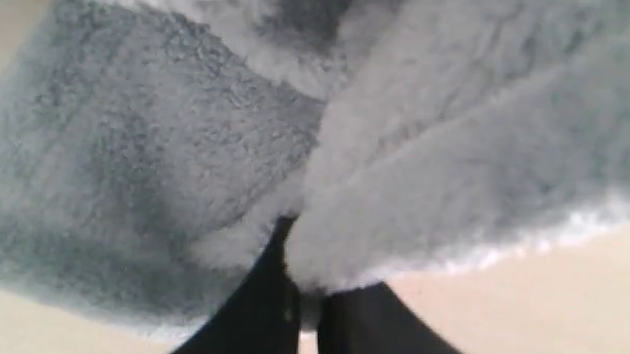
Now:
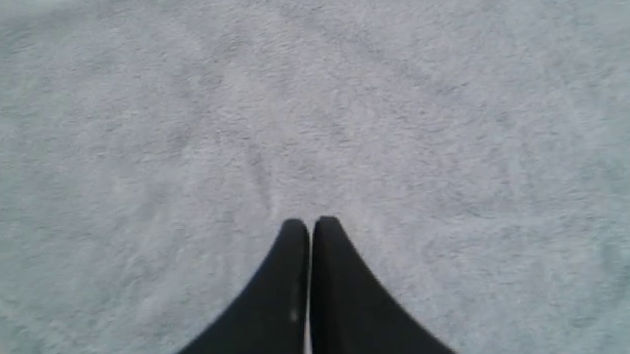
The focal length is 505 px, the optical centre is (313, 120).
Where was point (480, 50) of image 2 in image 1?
out of view
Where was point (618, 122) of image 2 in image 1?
out of view
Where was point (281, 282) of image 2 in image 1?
on the gripper
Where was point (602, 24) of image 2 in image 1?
out of view
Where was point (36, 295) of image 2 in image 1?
out of view
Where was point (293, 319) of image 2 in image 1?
on the gripper
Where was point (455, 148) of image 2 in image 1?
out of view
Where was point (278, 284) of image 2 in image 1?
on the gripper
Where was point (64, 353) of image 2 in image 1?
out of view
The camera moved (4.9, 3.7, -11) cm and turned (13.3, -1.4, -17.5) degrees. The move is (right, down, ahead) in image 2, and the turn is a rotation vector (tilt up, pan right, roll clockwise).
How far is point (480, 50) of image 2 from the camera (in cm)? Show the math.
Match in image 1: out of view, so can't triangulate
Depth ≈ 23.7 cm
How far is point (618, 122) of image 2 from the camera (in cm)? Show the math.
Match in image 1: out of view, so can't triangulate
Depth ≈ 22.5 cm
